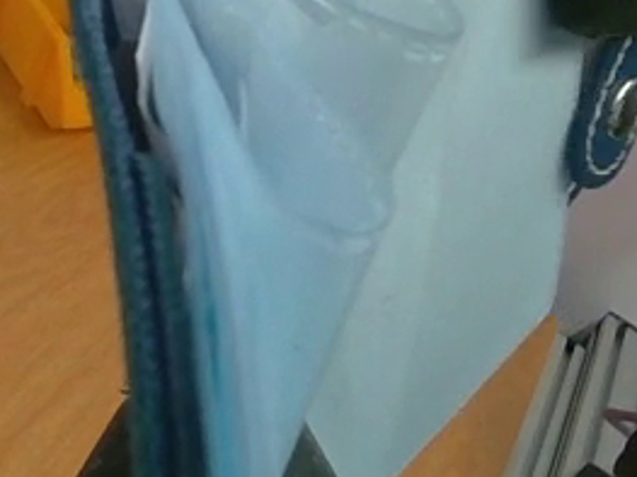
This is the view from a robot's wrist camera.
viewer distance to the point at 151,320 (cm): 7
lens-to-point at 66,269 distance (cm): 62
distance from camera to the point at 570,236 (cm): 87
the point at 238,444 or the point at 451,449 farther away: point at 451,449
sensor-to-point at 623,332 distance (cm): 88
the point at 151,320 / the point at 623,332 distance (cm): 86
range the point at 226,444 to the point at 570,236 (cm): 84
